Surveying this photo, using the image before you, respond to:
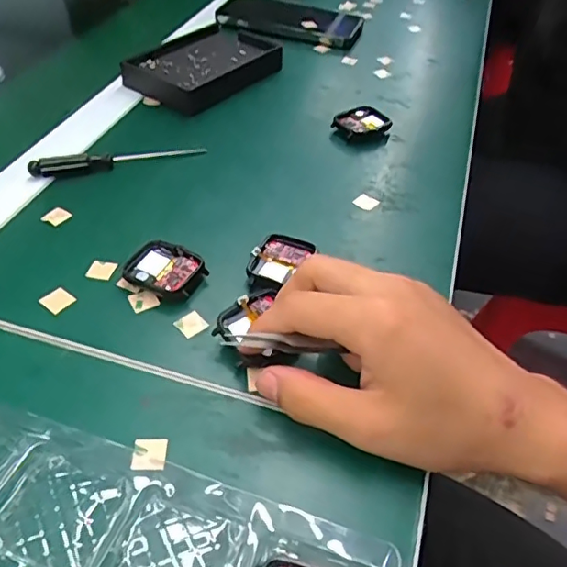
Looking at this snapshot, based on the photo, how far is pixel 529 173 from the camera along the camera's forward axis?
2.368ft

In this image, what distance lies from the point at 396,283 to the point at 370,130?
24.8cm

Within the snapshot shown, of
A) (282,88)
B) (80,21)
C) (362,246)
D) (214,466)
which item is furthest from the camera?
(80,21)

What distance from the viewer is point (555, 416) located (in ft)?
0.813

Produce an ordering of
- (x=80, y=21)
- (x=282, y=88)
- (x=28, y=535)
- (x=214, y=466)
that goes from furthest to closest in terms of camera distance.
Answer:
(x=80, y=21)
(x=282, y=88)
(x=214, y=466)
(x=28, y=535)

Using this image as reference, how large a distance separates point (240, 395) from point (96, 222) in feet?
0.579

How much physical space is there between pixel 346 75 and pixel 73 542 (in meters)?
0.501

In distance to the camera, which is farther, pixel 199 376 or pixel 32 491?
pixel 199 376

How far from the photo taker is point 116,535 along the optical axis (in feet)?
0.747

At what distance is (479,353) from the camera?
0.246 m

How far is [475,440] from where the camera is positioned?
236mm

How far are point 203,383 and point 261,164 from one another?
0.214m

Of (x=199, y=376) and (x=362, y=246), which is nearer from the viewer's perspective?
(x=199, y=376)

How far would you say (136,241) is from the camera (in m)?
0.365

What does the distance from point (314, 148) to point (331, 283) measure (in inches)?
8.60

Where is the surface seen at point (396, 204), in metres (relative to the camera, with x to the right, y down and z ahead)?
(0.084, -0.059, 0.405)

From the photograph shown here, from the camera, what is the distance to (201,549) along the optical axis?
22.4 cm

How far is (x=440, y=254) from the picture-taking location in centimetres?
37.7

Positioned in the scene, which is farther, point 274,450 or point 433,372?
point 274,450

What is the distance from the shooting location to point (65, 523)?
9.01 inches

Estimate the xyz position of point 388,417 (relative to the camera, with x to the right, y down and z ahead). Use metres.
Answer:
(0.046, 0.058, 0.238)

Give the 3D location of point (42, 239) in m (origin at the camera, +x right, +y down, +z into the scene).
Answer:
(-0.160, -0.029, 0.364)

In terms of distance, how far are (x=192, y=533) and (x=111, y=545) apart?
0.033 metres
